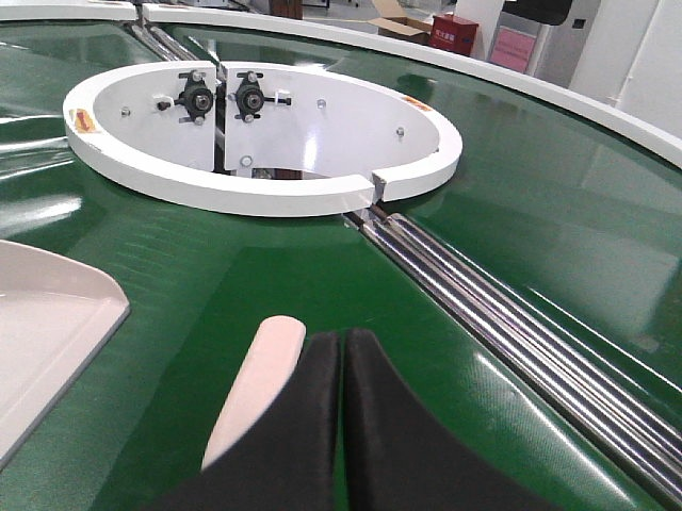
So how far away from us is pixel 628,294 in this picture (centimeters)? Round it.
Answer: approx. 64 cm
Which is more close to camera, pixel 509,418 or pixel 411,103?
Answer: pixel 509,418
Where along the depth axis is pixel 129,92, counting from the camera (centimeters)? Round it.
Answer: approx. 92 cm
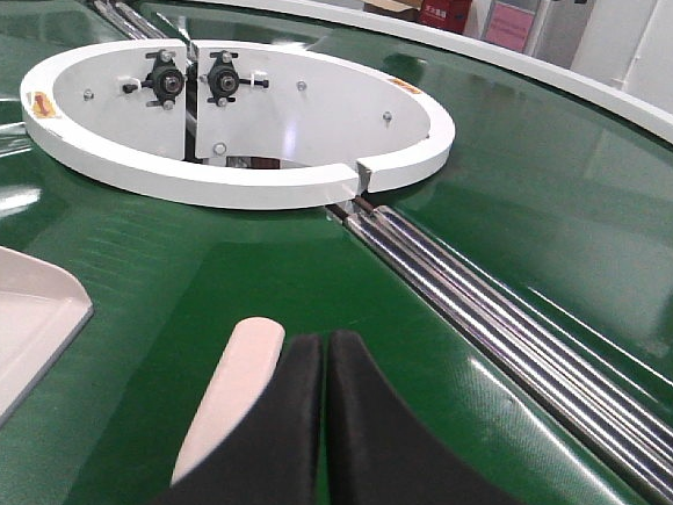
So how far away from us is pixel 631,134 in this picture (centimeters)? Round it.
Answer: approx. 115 cm
Which is more close to camera, pixel 448,483 or pixel 565,389?
Answer: pixel 448,483
Where along the depth axis is pixel 462,469, counting from the camera (centimeters)? Round it.
Answer: approx. 7 cm
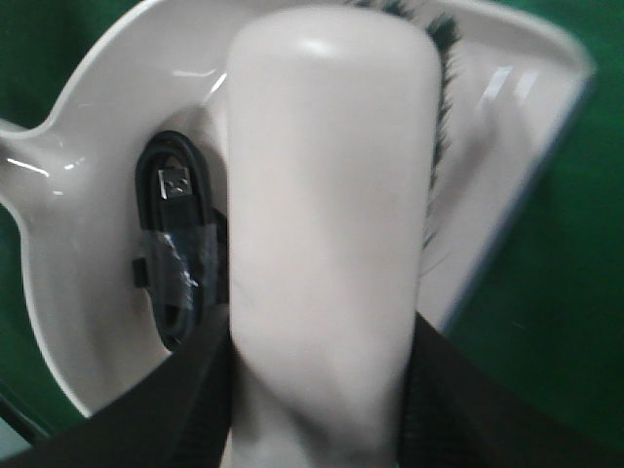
So how far away from us is pixel 113,288 in this picture (centimeters)? Round it.
Answer: approx. 23 cm
Which is more close to camera, pixel 33,51 or pixel 331,172?
Answer: pixel 331,172
Where along the depth axis is pixel 552,16, counting from the camera (centimeters)? Round it.
Answer: approx. 19 cm
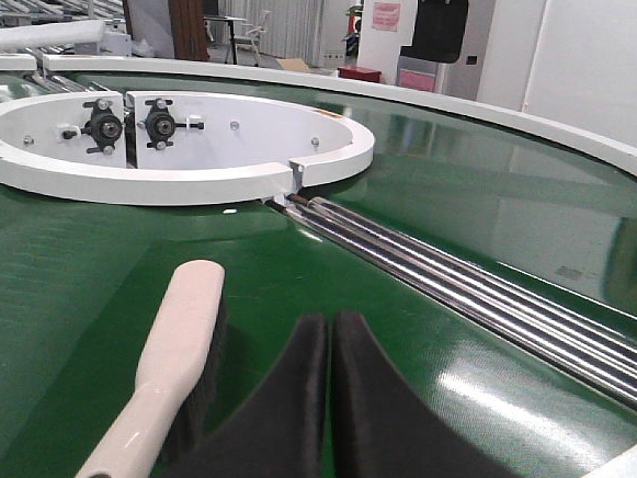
So how far away from us is pixel 287,265 in this picture (centimeters)? Round it.
Answer: approx. 54 cm
Which is more close to camera, pixel 547,129 or pixel 632,389?
Answer: pixel 632,389
Where along the depth axis is pixel 534,6, counting from the camera (centimeters)? Round it.
Answer: approx. 331 cm
